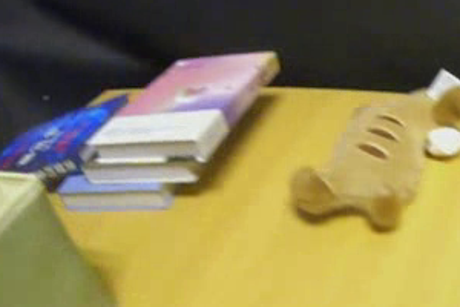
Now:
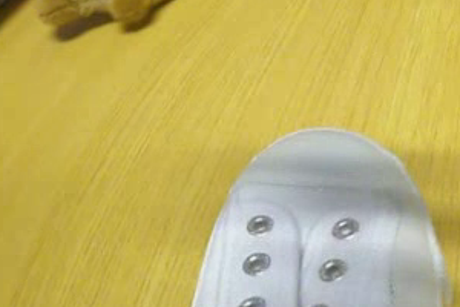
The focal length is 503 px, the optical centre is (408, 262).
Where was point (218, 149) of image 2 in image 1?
out of view
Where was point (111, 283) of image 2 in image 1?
out of view
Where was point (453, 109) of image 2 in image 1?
out of view
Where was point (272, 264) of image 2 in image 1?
out of view
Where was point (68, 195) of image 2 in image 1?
out of view
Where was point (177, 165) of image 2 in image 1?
out of view
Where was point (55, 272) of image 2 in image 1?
out of view
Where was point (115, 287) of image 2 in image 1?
out of view
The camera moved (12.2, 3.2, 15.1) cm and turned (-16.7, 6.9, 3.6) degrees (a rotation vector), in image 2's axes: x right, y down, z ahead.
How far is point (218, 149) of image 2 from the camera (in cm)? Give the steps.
Same point in image 1: out of view, so can't triangulate
Depth ≈ 24.7 cm
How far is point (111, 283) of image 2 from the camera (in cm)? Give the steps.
Same point in image 1: out of view, so can't triangulate
Depth ≈ 20.7 cm
